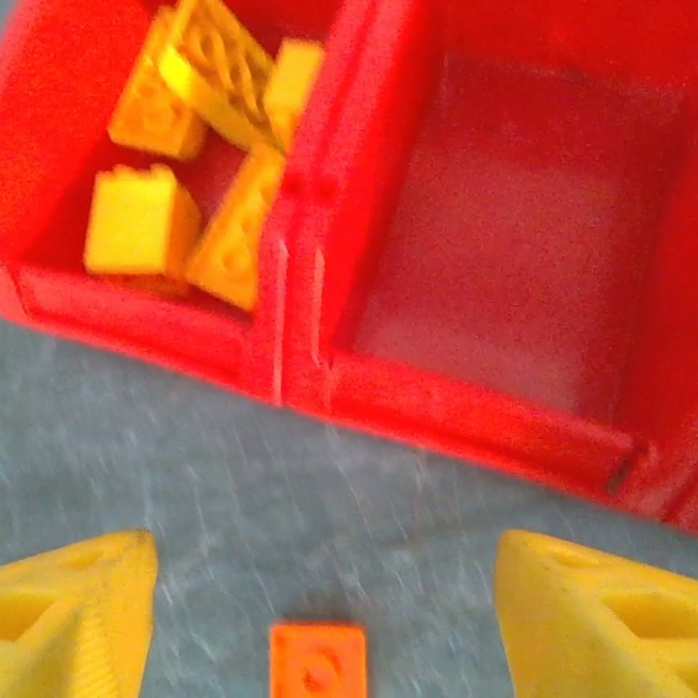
(1) What gripper opening do I need for the yellow brick at (143, 218) (metres)? Round it.
Solution: 0.04 m
(2) So which is further, the red tray at (290, 356) or the yellow brick at (143, 218)?
Solution: the yellow brick
